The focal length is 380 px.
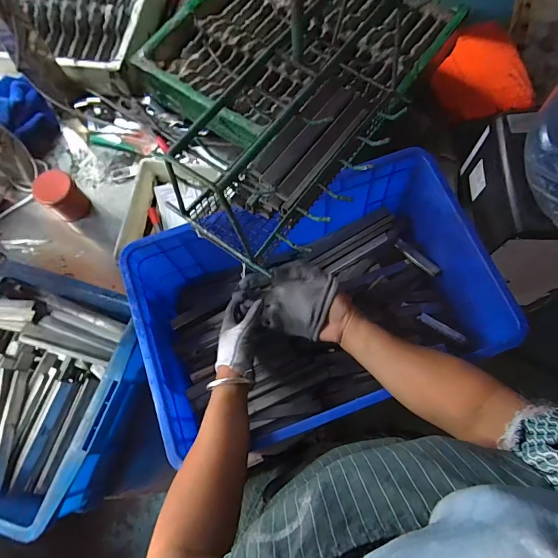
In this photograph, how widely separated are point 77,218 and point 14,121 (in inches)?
9.52

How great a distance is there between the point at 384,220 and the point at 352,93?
0.234m

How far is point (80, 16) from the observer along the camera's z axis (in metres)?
0.956

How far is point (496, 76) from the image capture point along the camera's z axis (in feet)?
3.439

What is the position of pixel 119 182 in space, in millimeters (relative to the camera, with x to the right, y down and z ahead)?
(-355, -213, 897)

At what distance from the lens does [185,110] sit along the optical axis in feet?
2.910

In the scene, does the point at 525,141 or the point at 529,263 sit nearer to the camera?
the point at 525,141

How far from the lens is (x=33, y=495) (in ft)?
1.940

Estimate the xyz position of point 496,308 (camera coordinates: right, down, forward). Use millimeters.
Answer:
(325, 44, 540)

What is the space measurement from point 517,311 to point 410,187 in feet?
0.942

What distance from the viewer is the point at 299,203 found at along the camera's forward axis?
0.453 m

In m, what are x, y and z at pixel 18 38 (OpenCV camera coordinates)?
(-0.480, -0.443, 0.775)

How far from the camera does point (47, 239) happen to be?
2.829 feet

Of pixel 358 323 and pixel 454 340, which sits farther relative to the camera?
pixel 454 340

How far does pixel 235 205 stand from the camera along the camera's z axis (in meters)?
0.499

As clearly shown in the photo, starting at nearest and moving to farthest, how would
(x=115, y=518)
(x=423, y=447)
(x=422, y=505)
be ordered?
(x=422, y=505), (x=423, y=447), (x=115, y=518)

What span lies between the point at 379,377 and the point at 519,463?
21.9cm

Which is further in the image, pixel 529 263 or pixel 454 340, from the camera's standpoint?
pixel 529 263

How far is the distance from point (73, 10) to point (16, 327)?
75.7 centimetres

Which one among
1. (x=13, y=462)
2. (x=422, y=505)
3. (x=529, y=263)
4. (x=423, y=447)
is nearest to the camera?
(x=422, y=505)

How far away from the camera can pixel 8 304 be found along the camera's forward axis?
696 mm

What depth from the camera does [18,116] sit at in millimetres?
874

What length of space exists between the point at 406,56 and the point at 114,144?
0.681m
